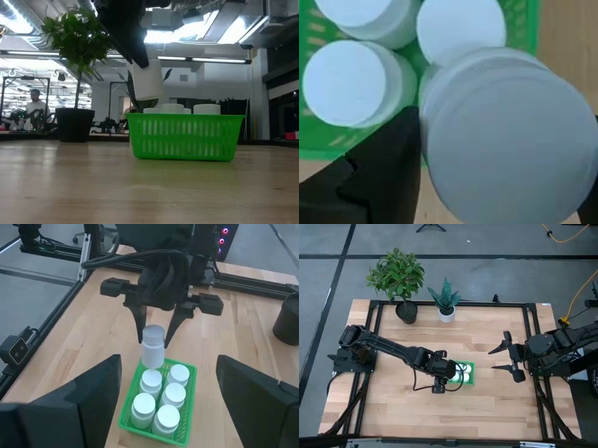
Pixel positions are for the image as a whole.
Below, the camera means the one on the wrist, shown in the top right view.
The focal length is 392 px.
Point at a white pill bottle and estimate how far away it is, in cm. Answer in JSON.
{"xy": [510, 141], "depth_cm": 7.8}
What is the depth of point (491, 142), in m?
0.078
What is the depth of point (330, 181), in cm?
6.5
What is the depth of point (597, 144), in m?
0.079
